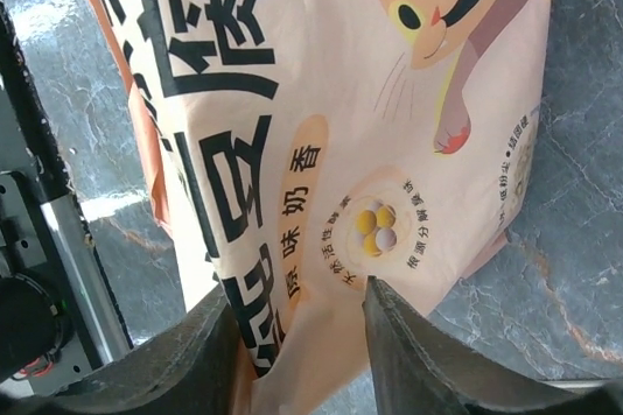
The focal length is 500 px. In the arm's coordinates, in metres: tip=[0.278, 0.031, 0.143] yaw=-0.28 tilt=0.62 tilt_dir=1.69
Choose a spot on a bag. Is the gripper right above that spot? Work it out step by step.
Bag: at (335, 67)
Where the gripper would land: (303, 290)
Offset right in the picture ≈ 0.011 m
Offset up in the picture ≈ 0.063 m
Picture right, in the arm's axes = (cos(yaw), sin(yaw)) = (cos(-0.28), sin(-0.28)) = (0.961, -0.276)
Picture up, in the arm's axes = (-sin(yaw), cos(yaw)) = (0.276, 0.961)
Move = offset right × picture right + offset up × picture up = 0.011 × (0.961, -0.276) + 0.063 × (0.276, 0.961) = (0.028, 0.058) m
New position = tip + move = (0.278, 0.031) + (0.028, 0.058) = (0.306, 0.089) m
Length of the move = √(0.028² + 0.058²) = 0.064 m
Lined up (within 0.02 m)? 0.064 ≥ 0.02, so no
